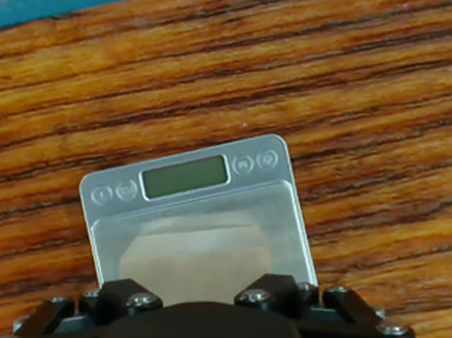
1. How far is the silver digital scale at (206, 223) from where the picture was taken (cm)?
The depth is 32.1 centimetres.
